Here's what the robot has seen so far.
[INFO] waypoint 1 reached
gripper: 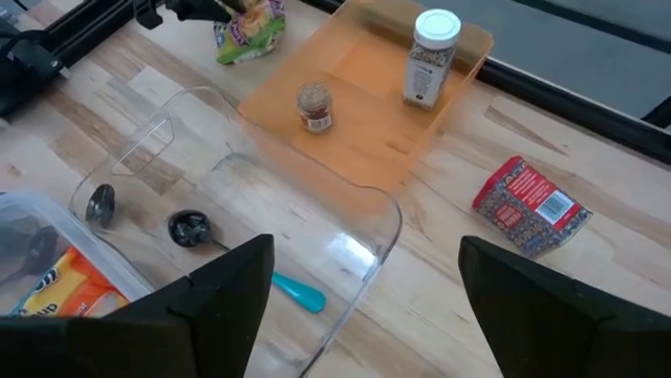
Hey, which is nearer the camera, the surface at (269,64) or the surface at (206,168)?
The surface at (206,168)
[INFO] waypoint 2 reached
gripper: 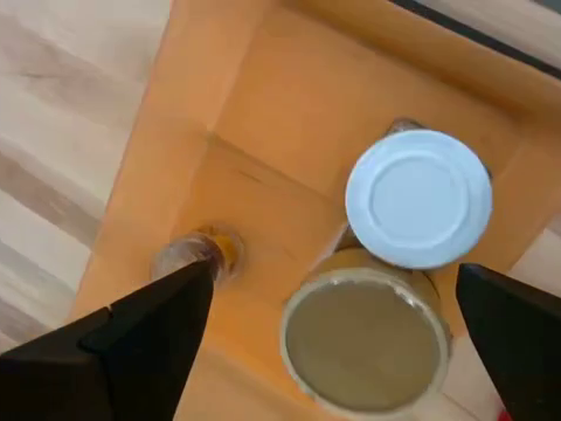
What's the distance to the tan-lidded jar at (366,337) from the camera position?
12.8 cm
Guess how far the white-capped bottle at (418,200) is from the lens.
11.7 cm
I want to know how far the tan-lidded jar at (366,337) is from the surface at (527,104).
14.5 cm
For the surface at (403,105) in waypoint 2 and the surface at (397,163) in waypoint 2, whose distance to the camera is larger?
The surface at (403,105) in waypoint 2
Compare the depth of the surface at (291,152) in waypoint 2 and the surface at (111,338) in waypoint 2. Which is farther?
The surface at (291,152) in waypoint 2
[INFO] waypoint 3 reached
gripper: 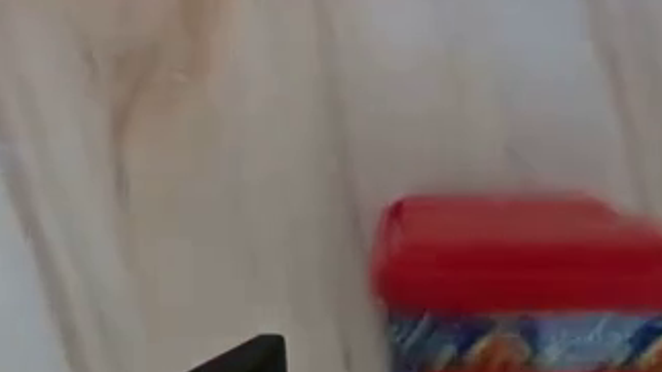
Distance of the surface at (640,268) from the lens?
8.2 cm
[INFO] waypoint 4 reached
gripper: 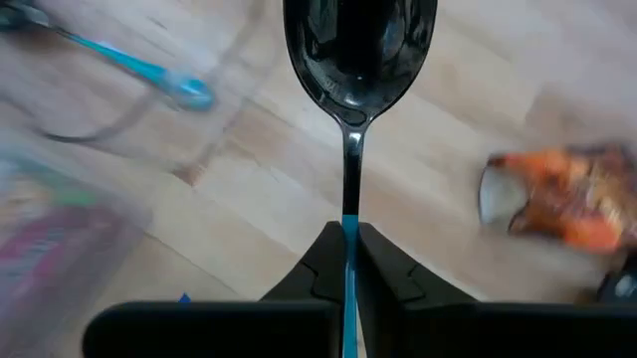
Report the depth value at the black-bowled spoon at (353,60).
9.4 cm
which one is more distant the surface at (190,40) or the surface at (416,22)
The surface at (190,40)
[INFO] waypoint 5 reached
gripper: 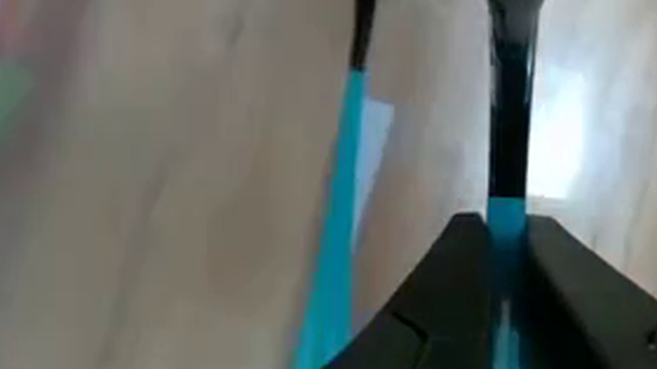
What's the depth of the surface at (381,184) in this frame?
21.1 cm
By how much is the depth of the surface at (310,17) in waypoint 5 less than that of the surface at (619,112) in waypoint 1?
18.5 cm
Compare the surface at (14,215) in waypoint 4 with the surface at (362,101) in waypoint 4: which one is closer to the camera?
The surface at (362,101) in waypoint 4
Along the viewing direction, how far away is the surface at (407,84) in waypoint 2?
20.9 cm
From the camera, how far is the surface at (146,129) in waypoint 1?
45.6 cm
